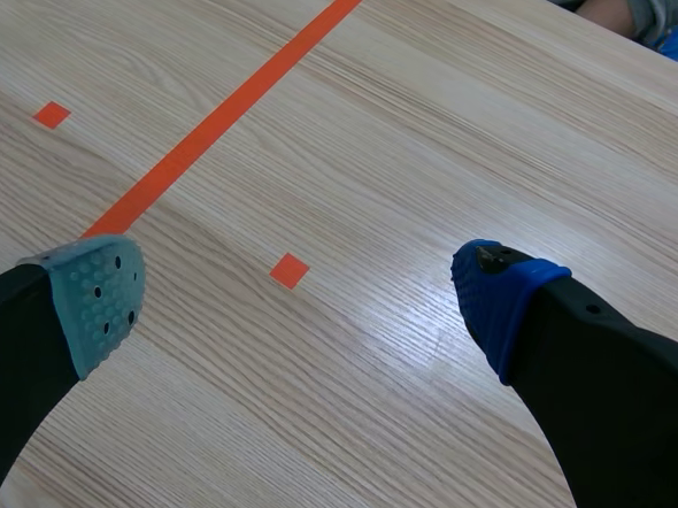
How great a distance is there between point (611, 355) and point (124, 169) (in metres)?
0.329

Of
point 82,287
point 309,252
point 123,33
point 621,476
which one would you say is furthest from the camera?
point 123,33

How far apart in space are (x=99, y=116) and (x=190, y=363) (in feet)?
0.672

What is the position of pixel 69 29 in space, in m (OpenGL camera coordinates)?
(-0.227, 0.189, -0.369)

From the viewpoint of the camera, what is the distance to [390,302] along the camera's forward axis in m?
0.306

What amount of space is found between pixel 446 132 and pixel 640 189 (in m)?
0.172

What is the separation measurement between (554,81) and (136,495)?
1.517 feet

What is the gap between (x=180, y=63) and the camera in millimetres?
369

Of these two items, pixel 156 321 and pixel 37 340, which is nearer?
pixel 37 340

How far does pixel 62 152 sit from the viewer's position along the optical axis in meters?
0.322

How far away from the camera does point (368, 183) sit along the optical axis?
1.127ft

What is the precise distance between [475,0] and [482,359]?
36.6 centimetres

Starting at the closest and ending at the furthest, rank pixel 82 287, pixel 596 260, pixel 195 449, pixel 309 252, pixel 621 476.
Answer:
pixel 621 476
pixel 82 287
pixel 195 449
pixel 309 252
pixel 596 260

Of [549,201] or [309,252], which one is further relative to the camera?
[549,201]

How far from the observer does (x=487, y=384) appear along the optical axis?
291 mm

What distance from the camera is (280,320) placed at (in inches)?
11.50

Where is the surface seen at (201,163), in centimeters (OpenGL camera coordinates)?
(-10.2, 6.7, -33.3)

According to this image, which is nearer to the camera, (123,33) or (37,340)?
(37,340)

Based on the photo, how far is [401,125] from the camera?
1.215ft

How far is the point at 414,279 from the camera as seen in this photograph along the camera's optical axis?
1.034 feet

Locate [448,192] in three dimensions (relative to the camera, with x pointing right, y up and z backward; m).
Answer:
(0.085, 0.048, -0.349)

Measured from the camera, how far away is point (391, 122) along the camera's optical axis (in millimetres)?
371

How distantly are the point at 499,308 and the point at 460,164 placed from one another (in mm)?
282
